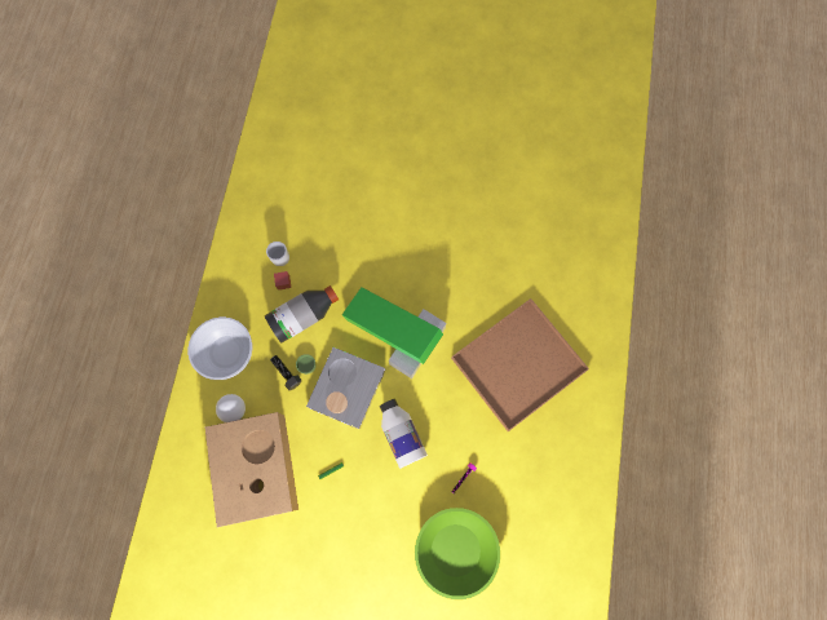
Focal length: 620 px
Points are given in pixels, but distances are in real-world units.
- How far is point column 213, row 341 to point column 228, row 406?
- Approximately 0.134 meters.
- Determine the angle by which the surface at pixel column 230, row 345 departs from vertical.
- Approximately 89 degrees.
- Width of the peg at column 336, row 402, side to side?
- Approximately 0.035 meters.
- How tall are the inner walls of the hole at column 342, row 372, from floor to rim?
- Approximately 0.014 meters.
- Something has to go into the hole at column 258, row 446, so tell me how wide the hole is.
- Approximately 0.054 meters.
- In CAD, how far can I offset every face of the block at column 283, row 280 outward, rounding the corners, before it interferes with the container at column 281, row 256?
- Approximately 0.019 meters.
